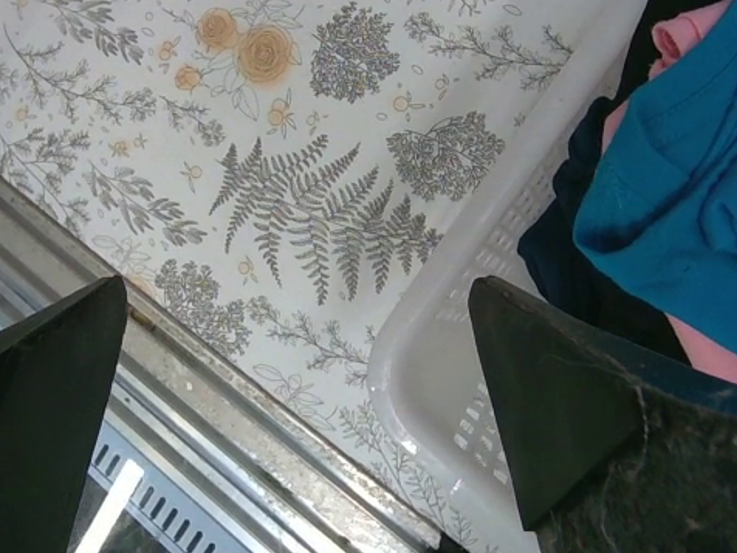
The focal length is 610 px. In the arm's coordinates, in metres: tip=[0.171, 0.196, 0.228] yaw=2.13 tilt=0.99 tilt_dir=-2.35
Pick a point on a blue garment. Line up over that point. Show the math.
Blue garment: pixel (699, 171)
Going straight down, the gripper lands at: (428, 268)
Gap right in the image: about 0.111 m
Gap up in the image: about 0.036 m
Image right, in the arm's axes = (cos(yaw), sin(yaw)) = (cos(2.13), sin(2.13)) = (-0.531, 0.848)
Image up, in the arm's axes = (-sin(yaw), cos(yaw)) = (-0.848, -0.531)
Move = gap right * image right + gap up * image up = 0.111 * (-0.531, 0.848) + 0.036 * (-0.848, -0.531) = (-0.089, 0.075) m
Target = tip + move = (0.171, 0.196) + (-0.089, 0.075) = (0.082, 0.271) m
Distance to move = sqrt((-0.089)^2 + 0.075^2) = 0.116 m
Already lined up (within 0.02 m)? 0.116 >= 0.02, so no
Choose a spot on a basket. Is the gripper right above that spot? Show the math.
Basket: pixel (466, 374)
Going straight down, the gripper lands at: (428, 268)
Gap right in the image: about 0.025 m
Gap up in the image: about -0.053 m
Image right, in the arm's axes = (cos(yaw), sin(yaw)) = (cos(2.13), sin(2.13)) = (-0.531, 0.848)
Image up, in the arm's axes = (-sin(yaw), cos(yaw)) = (-0.848, -0.531)
Move = gap right * image right + gap up * image up = 0.025 * (-0.531, 0.848) + (-0.053) * (-0.848, -0.531) = (0.032, 0.049) m
Target = tip + move = (0.171, 0.196) + (0.032, 0.049) = (0.203, 0.245) m
Distance to move = sqrt(0.032^2 + 0.049^2) = 0.059 m
Lined up (within 0.02 m)? 0.059 >= 0.02, so no
